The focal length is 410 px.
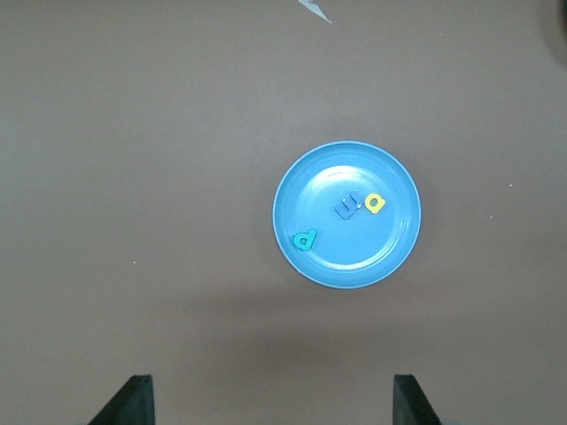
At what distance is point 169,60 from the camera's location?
0.569 metres

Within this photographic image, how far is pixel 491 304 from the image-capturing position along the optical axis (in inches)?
21.96

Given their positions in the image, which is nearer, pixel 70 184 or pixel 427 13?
pixel 427 13

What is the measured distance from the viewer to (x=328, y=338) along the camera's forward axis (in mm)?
573

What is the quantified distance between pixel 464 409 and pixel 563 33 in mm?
541

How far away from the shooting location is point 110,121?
57.8 centimetres

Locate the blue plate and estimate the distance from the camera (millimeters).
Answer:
(350,258), 558 millimeters

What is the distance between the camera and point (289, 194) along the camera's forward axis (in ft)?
1.813

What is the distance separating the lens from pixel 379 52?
1.813ft

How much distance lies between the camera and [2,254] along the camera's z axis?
595mm

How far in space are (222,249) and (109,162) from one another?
0.650 feet

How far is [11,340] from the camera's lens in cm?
60.0

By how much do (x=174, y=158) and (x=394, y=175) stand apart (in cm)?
30.2

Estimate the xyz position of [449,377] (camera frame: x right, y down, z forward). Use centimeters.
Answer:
(24.0, 23.8, 56.5)

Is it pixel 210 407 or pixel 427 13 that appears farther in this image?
pixel 210 407

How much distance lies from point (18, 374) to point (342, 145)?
1.888ft

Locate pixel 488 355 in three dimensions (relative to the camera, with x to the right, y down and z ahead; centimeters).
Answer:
(29.5, 20.5, 56.1)
